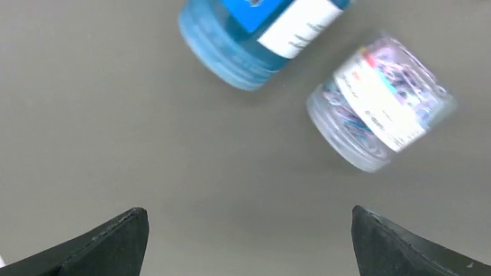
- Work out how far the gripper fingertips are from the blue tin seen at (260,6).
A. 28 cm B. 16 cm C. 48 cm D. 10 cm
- D
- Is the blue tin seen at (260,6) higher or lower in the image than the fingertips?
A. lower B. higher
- B
